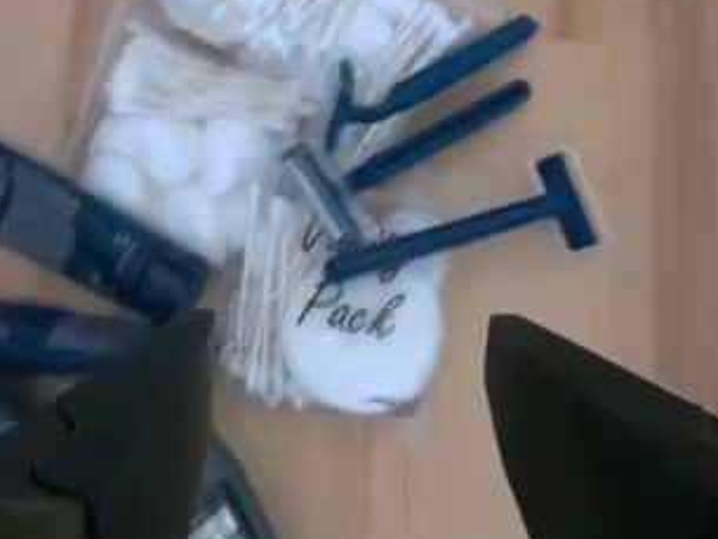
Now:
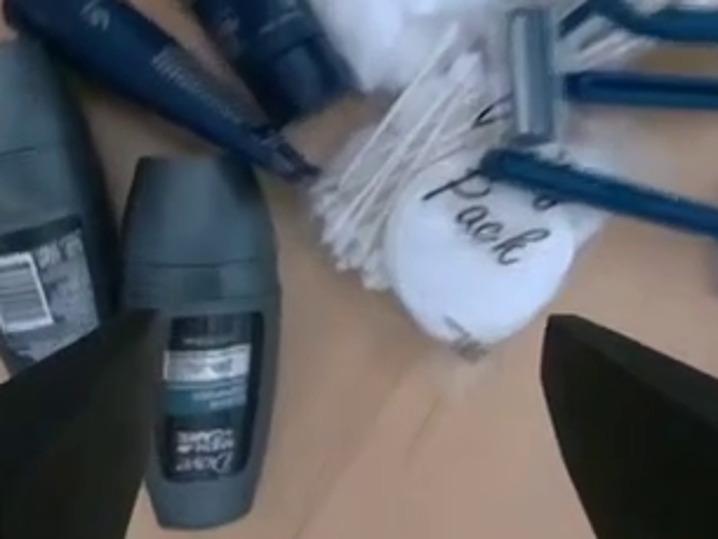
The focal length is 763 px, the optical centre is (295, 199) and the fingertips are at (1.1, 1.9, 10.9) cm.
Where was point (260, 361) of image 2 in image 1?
[243, 511]
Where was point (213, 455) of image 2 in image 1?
out of view
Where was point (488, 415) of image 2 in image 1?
[450, 447]
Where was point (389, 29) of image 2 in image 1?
[208, 214]
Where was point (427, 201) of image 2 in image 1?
[302, 323]
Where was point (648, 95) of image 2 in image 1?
[427, 147]
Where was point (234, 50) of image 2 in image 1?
[109, 290]
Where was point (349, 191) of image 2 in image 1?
[247, 345]
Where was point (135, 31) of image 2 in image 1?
[28, 323]
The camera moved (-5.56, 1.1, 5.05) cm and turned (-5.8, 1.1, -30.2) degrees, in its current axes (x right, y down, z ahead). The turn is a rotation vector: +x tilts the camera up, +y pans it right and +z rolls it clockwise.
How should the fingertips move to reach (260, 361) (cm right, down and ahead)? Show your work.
In image 1: (243, 511)
Lens distortion: small
Without the rotation = (243, 511) rotated by (5.8, -1.1, 30.2) degrees = (105, 359)
Disparity in x = 105 − 260 = -155 px
Pixels from centre = 105 − 295 = -190 px
Depth = (focal length × move right − pixels from centre × move ahead) ÷ disparity = (763 × (-5.56) − (-190) × 5.05) ÷ (-155) = (-4242.28 − (-959.5)) ÷ (-155) = -3282.78 ÷ (-155) = 21.2 cm
Right of the camera = (x − centre x) × depth ÷ focal length = (260 − 295) × 21.2 ÷ 763 = -1.0 cm
Down from the camera = (y − centre y) × depth ÷ focal length = (361 − 199) × 21.2 ÷ 763 = 4.5 cm
Offset = (right, down, depth) − fingertips = (-1.0, 4.5, 21.2) − (1.1, 1.9, 10.9) = (-2.1, 2.6, 10.3) cm
Would the fingertips close on that exact spot? no
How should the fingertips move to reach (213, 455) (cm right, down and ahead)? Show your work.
In image 1: out of view, so can't triangulate
Depth ≈ 20.8 cm
Right of the camera = (x − centre x) × depth ÷ focal length = (213 − 295) × 20.8 ÷ 763 = -2.2 cm
Down from the camera = (y − centre y) × depth ÷ focal length = (455 − 199) × 20.8 ÷ 763 = 7.0 cm
Offset = (right, down, depth) − fingertips = (-2.2, 7.0, 20.8) − (1.1, 1.9, 10.9) = (-3.3, 5.1, 9.9) cm
Would the fingertips close on that exact spot? no
